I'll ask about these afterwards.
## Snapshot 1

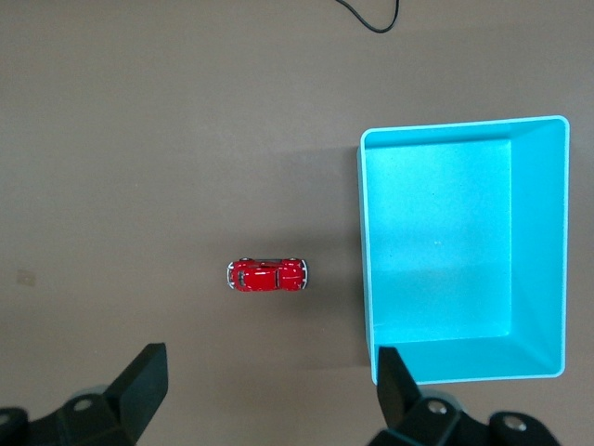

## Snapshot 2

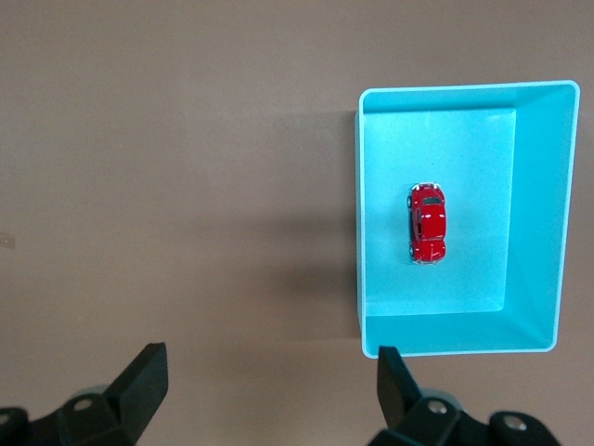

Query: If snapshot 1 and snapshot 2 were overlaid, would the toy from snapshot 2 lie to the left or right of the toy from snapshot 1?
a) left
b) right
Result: b
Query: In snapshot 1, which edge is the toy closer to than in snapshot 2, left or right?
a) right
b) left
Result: b
